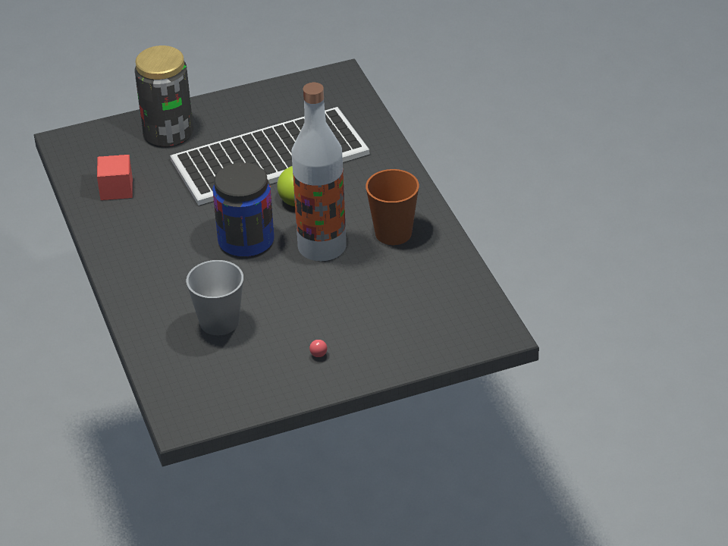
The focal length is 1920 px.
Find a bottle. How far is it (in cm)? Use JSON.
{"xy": [318, 183], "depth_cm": 286.8}
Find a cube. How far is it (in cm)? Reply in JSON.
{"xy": [114, 177], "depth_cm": 306.7}
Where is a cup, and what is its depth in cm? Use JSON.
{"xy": [216, 295], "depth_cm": 287.7}
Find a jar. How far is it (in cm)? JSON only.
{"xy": [243, 209], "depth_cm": 291.2}
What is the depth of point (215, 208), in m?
2.944
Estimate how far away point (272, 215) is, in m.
2.983
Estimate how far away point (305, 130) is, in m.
2.836
